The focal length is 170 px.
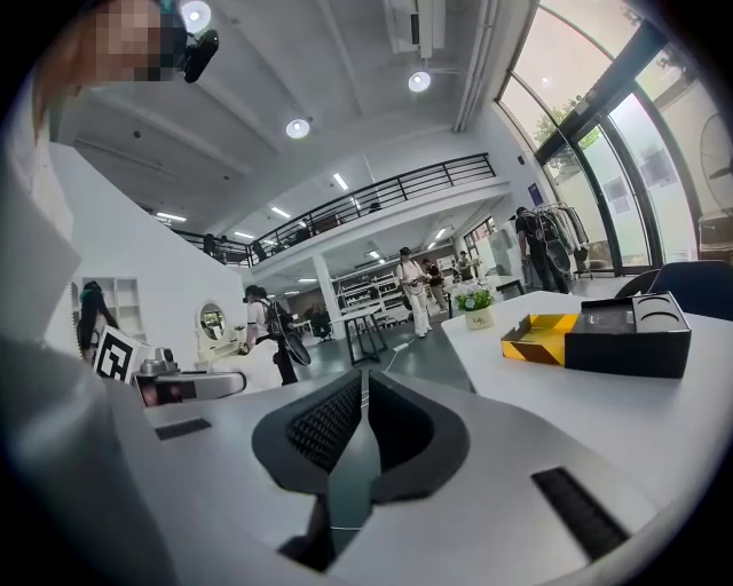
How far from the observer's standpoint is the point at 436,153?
13.012 ft

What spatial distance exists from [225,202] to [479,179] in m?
8.088

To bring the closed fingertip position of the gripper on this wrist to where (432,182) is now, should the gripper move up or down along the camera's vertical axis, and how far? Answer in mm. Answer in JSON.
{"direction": "up", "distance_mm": 2756}

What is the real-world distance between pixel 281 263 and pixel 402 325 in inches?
146.85

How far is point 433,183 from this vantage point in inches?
157.29

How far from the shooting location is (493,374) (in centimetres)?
31.7

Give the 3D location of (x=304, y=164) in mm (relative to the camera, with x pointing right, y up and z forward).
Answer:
(-1922, 3716, 4504)

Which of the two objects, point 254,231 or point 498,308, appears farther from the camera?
point 254,231

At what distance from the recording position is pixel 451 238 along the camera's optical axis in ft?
21.079

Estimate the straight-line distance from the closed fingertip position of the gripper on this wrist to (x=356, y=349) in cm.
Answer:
336.8

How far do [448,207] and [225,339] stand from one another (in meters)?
5.148

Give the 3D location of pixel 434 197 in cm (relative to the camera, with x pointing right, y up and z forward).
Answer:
(158.0, 207.5, 367.3)

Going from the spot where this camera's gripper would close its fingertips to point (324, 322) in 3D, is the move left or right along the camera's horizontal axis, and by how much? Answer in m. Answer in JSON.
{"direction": "left", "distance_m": 1.286}

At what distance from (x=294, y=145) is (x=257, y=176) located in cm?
159.9

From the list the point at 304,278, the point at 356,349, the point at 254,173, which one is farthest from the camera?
the point at 304,278

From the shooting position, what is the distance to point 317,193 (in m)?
6.087

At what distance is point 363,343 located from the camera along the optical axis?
3.392 metres

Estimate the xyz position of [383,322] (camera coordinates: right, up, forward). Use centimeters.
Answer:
(42.7, -97.1, 457.5)

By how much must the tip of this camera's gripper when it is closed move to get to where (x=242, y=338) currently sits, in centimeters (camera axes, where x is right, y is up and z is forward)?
(-204.1, -80.7, 232.8)

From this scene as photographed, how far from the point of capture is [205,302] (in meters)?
2.070

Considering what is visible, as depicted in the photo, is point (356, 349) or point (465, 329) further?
point (356, 349)

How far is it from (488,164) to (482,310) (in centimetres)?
528.8

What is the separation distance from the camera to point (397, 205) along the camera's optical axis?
3836 millimetres

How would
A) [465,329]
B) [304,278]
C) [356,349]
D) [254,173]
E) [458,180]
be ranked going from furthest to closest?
1. [304,278]
2. [254,173]
3. [458,180]
4. [356,349]
5. [465,329]

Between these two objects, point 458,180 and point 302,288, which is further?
point 302,288

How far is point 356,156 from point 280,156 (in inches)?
92.65

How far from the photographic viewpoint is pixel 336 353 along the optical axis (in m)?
3.491
